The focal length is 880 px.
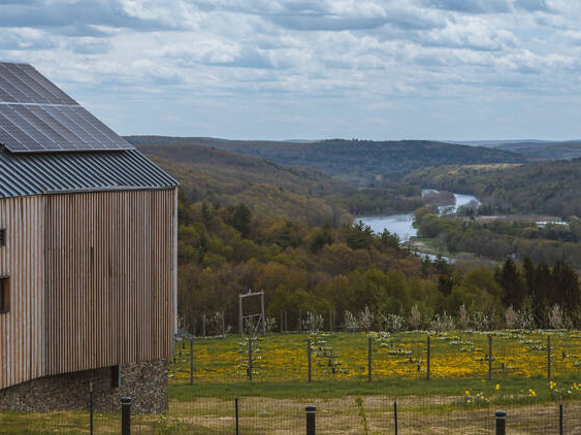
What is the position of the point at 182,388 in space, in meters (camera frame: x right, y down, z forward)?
(-4.55, 7.17, 36.70)

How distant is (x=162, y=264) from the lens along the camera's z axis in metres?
29.5

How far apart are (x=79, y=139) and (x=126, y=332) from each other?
663cm

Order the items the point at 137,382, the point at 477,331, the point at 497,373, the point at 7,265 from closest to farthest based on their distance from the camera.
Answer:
the point at 7,265
the point at 137,382
the point at 497,373
the point at 477,331

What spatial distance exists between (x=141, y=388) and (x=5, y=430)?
9.29 meters

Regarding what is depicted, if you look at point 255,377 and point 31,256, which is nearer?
point 31,256

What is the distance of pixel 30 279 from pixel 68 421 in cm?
448

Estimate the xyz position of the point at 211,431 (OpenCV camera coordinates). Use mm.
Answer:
(-2096, 5646, 23073)

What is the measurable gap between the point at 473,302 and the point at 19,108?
52.3 metres

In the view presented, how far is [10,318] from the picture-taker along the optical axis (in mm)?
24647

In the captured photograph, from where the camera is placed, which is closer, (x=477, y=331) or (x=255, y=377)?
(x=255, y=377)

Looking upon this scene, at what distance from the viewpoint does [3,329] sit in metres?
24.4

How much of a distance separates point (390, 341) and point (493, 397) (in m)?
23.8

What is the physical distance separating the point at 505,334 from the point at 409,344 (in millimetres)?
7690

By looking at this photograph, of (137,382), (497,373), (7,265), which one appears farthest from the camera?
(497,373)

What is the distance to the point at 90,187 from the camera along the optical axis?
2699 centimetres

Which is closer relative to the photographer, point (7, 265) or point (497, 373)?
point (7, 265)

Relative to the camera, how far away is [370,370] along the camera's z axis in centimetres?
3779

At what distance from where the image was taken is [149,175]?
2971 centimetres

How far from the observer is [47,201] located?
25.7 m

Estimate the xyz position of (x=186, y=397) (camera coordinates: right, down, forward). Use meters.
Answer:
(-3.96, 6.84, 33.24)

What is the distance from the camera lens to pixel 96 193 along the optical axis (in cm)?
2706

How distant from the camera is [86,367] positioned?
2724 cm
